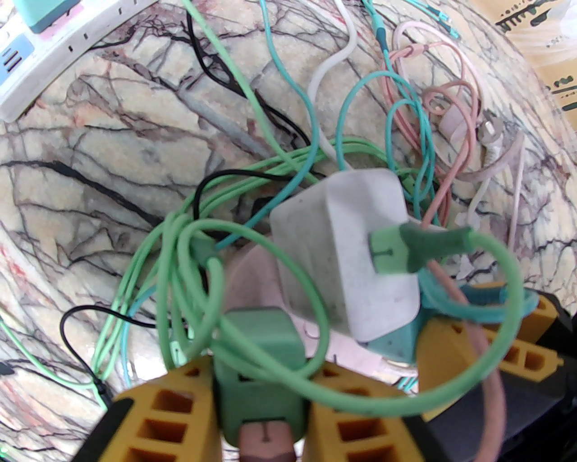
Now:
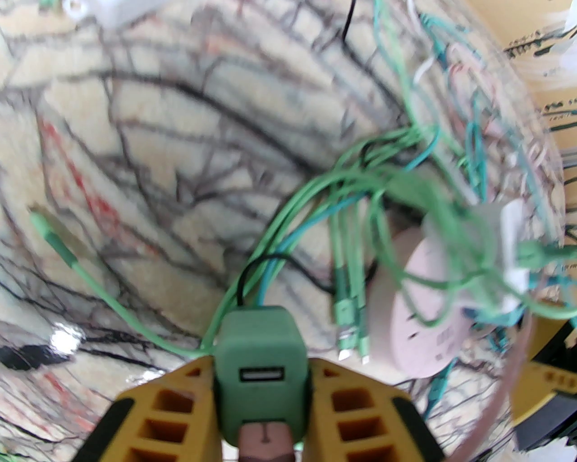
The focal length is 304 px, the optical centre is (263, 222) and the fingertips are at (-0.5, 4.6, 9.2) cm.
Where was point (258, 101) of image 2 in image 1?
[115, 165]
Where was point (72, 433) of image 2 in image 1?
[25, 425]
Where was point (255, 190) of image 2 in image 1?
[114, 250]
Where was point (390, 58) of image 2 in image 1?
[286, 70]
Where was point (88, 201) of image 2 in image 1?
[8, 265]
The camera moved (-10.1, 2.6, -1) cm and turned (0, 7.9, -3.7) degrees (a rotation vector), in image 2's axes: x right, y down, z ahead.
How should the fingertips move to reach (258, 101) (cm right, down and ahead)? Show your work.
Match in image 1: (115, 165)
Lens distortion: too large to triangulate
Estimated depth ≈ 15.3 cm
Right of the camera ≈ -0.2 cm
Down from the camera ≈ -6.5 cm
From the fingertips = (right, down, depth) − fingertips = (-0.2, -6.5, 15.3) − (-0.5, 4.6, 9.2) = (0.3, -11.1, 6.1) cm
Between the fingers? no
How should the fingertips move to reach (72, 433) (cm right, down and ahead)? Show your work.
Match in image 1: (25, 425)
Lens distortion: too large to triangulate
Estimated depth ≈ 10.6 cm
Right of the camera ≈ -10.7 cm
Down from the camera ≈ 11.8 cm
From the fingertips = (right, down, depth) − fingertips = (-10.7, 11.8, 10.6) − (-0.5, 4.6, 9.2) = (-10.2, 7.2, 1.4) cm
Between the fingers? no
